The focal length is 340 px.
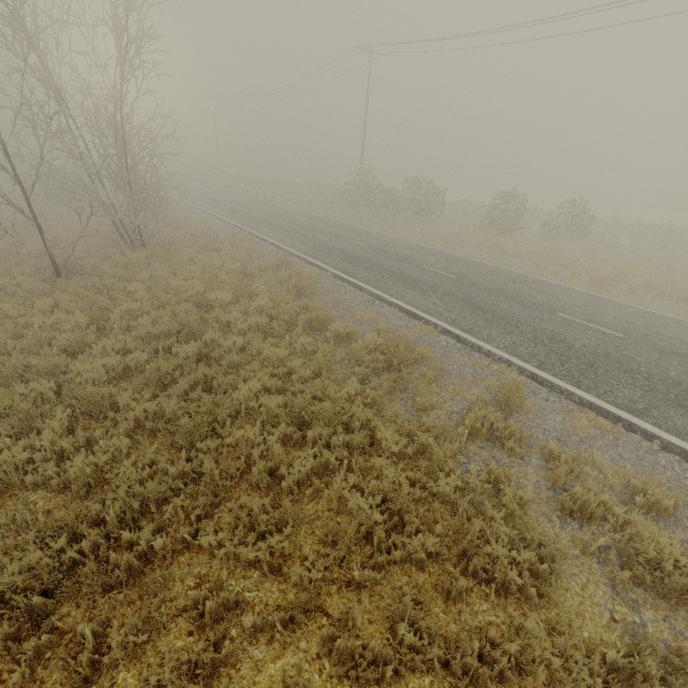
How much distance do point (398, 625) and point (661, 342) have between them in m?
10.1

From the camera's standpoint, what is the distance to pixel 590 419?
6641 millimetres

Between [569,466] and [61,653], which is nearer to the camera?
[61,653]

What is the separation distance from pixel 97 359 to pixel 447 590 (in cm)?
731

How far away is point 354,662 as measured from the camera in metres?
3.48

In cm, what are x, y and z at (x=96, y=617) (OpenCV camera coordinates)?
(-268, 296, 373)

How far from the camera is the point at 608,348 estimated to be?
8750 millimetres

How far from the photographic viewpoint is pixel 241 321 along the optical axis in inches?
392

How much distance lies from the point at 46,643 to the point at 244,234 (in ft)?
63.8

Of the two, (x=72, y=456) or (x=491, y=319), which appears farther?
(x=491, y=319)

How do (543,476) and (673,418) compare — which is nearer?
(543,476)

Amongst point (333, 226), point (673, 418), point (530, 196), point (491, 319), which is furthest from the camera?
point (530, 196)

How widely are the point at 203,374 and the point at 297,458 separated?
10.3 ft

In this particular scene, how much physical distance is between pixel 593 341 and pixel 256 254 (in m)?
13.9

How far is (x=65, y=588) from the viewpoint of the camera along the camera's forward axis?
12.8 feet

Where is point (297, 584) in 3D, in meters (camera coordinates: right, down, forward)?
(-0.56, 2.86, 4.09)

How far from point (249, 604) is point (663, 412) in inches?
312

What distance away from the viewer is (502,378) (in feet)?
25.7

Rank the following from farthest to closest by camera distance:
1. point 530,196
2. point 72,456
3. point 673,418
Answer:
1. point 530,196
2. point 673,418
3. point 72,456

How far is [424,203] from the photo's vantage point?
26.4 m

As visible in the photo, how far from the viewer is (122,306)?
9.40m

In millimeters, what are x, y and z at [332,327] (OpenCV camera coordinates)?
(-296, -437, 9023)

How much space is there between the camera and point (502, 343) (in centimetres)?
898
